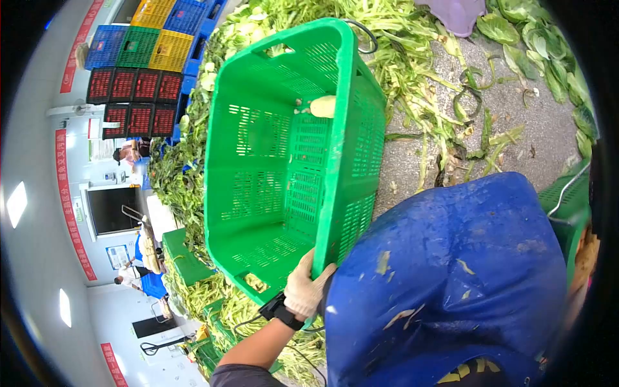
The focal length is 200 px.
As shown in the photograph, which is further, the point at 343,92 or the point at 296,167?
the point at 296,167

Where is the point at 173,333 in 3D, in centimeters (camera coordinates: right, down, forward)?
(-418.1, 465.8, 405.1)

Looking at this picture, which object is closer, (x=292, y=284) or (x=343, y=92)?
(x=343, y=92)

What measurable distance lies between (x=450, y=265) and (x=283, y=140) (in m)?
0.736

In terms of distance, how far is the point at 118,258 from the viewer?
13.882 feet

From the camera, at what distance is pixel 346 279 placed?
0.243 meters

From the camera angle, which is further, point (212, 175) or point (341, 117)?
point (212, 175)

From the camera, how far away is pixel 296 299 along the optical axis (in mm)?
314

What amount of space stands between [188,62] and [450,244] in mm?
2247

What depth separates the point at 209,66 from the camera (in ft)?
3.423

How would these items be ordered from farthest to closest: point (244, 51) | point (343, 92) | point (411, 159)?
point (411, 159), point (244, 51), point (343, 92)

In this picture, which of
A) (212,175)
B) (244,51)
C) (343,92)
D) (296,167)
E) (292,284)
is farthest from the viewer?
(296,167)

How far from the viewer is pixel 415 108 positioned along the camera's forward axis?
1.653 ft

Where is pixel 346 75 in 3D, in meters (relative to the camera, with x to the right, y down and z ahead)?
(0.068, -0.178, 0.267)

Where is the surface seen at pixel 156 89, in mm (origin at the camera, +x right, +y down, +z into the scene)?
(-1371, -938, 1291)

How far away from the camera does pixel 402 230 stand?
0.973 feet

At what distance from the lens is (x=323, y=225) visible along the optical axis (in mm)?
320

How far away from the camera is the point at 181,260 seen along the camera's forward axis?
4.215ft

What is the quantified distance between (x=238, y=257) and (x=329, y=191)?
1.689 feet

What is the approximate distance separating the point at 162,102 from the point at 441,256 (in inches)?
85.37

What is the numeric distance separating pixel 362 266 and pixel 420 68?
1.976 feet

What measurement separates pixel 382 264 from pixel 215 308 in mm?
1021

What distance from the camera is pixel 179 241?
55.44 inches
